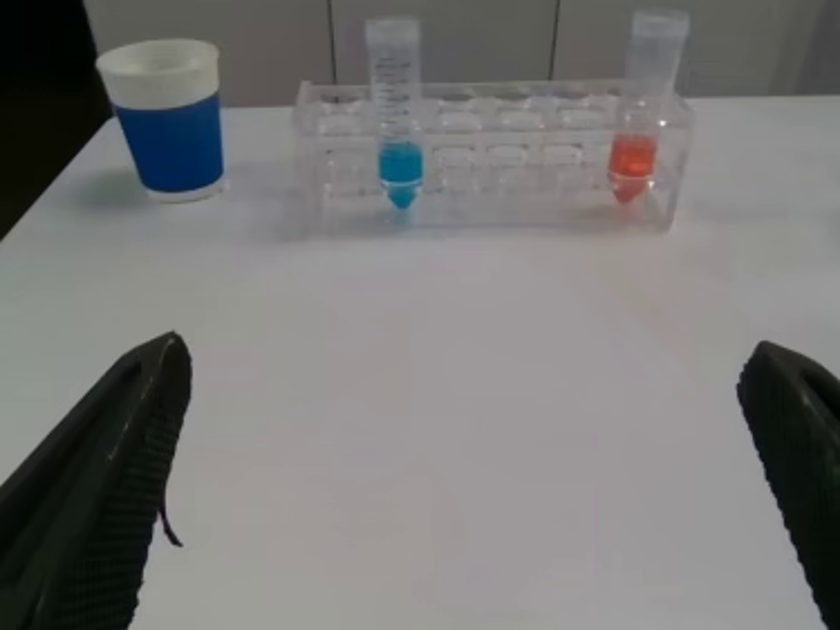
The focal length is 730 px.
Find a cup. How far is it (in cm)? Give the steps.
Pixel: (178, 142)
Endpoints: (157, 41), (164, 200)
Apparent span = √((164 − 157)² + (200 − 41)²) = 159 px
True span ≈ 10.7 cm
Depth = focal length × true span ÷ apparent span = 730 × 10.7 ÷ 159 = 49.1 cm
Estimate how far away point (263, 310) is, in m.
0.406
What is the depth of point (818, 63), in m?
1.236
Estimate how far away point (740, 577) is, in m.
0.266
